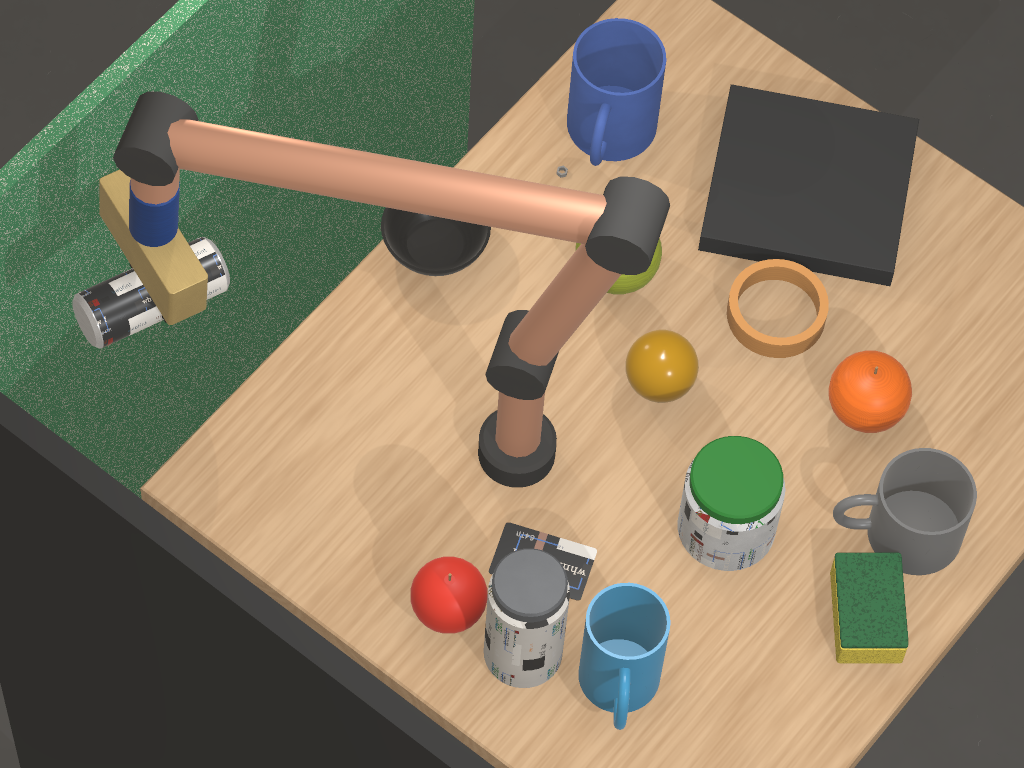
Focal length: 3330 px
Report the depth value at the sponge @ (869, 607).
2.91 m

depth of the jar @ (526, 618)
2.78 m

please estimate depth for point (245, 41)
3.17 m

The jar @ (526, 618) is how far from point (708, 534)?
0.22 m

